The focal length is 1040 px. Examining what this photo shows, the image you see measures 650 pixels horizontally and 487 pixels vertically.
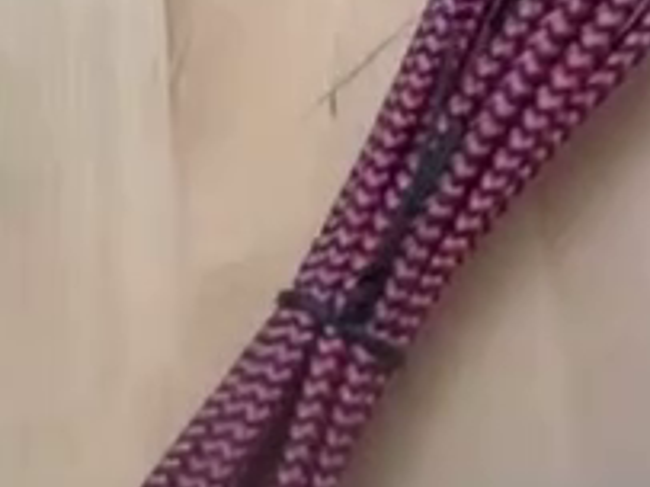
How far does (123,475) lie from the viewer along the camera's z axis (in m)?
0.13

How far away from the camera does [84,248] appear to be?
0.15 metres

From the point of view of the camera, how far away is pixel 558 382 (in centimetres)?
11.6

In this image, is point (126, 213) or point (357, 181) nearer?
point (357, 181)

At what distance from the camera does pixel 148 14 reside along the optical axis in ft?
0.55

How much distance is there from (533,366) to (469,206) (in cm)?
1.8

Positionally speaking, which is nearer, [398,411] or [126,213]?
[398,411]

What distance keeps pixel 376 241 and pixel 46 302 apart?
0.06 m

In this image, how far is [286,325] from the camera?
11.9 centimetres

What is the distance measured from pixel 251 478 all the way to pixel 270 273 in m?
0.03

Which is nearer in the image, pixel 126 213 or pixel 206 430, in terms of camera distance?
pixel 206 430

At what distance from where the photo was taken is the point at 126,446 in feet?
0.45

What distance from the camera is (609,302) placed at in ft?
0.39

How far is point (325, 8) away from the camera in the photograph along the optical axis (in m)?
0.15

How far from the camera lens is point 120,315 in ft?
0.47

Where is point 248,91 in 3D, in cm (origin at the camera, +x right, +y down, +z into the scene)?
(-1.1, -2.1, 15.1)

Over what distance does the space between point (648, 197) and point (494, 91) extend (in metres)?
0.02

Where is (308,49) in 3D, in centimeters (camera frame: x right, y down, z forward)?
(-0.3, -2.6, 14.9)

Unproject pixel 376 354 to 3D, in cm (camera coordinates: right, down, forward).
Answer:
(0.5, 1.2, 11.7)
